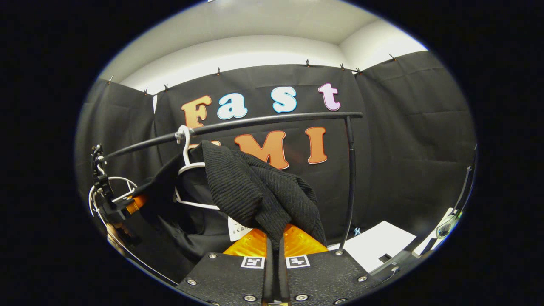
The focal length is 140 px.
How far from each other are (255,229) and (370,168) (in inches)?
56.98

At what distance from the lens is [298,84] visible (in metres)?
1.042

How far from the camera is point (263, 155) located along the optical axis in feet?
3.357

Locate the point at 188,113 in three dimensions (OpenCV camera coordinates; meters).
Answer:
(-0.737, -0.426, 0.965)

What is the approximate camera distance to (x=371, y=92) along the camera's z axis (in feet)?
3.460

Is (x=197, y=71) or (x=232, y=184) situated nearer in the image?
(x=232, y=184)

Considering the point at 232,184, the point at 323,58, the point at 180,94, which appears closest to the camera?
the point at 232,184

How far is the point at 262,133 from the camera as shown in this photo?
1019 mm

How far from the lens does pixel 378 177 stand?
112.1 centimetres

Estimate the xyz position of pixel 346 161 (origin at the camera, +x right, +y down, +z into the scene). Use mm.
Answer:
(666, 50, 1109)

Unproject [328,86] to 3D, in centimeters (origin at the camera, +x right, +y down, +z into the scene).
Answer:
(53.5, -76.4, 107.2)

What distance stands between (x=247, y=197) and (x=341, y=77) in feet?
5.243

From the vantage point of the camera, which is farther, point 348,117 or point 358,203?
point 358,203

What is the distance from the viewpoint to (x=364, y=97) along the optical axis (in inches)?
44.04

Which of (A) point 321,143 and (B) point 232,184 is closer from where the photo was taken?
(B) point 232,184

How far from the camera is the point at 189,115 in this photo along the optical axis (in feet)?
3.175

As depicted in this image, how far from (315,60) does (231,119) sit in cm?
118.1

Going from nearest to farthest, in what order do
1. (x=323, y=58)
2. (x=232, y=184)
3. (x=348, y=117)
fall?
(x=232, y=184) < (x=348, y=117) < (x=323, y=58)

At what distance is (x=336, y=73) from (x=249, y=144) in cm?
123.9

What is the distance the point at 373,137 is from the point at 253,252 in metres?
1.526

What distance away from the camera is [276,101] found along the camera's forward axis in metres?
1.031

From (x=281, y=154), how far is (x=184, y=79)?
1.290m

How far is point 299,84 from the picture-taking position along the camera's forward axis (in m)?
1.044
